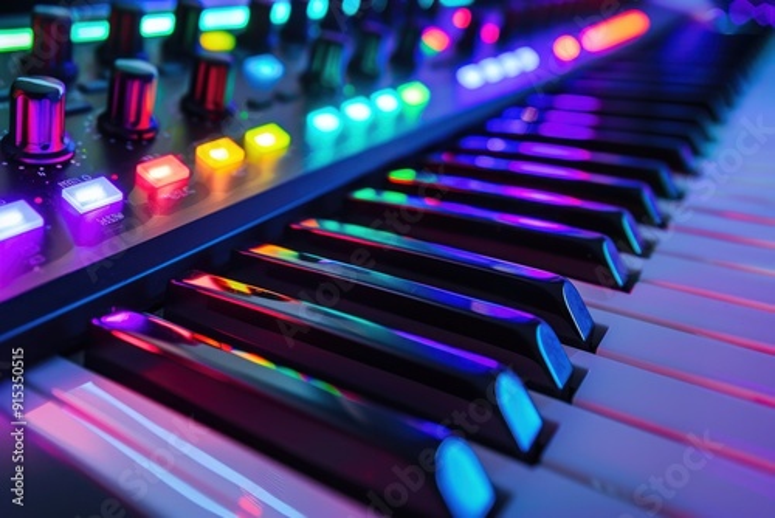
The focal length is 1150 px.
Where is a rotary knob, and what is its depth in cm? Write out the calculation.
Position in the image: (130, 101)
Endpoints: (126, 138), (135, 59)
Span in pixels = √((135 - 126)² + (138 - 59)²) = 80 px
Physical span ≈ 1.7 cm
Distance from the camera = focal length · physical span / span in pixels = 1150 · 1.7 / 80 = 24.4 cm
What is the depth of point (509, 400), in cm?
20.2
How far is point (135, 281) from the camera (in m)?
0.224
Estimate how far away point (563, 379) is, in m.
0.219
